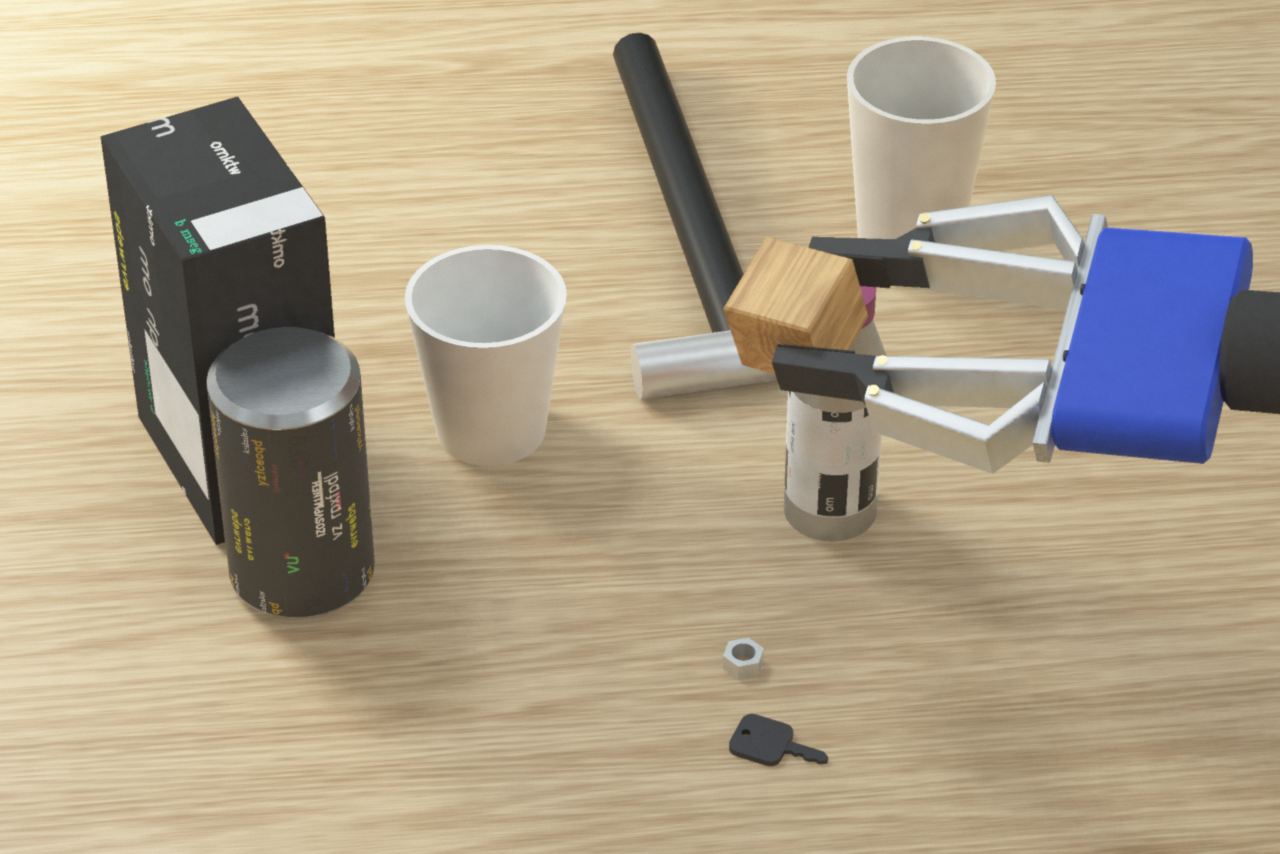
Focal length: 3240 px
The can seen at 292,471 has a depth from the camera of 1.4 metres.
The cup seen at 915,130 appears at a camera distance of 1.6 metres.
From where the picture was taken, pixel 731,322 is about 1.3 metres away.
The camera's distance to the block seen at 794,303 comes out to 1.3 metres.
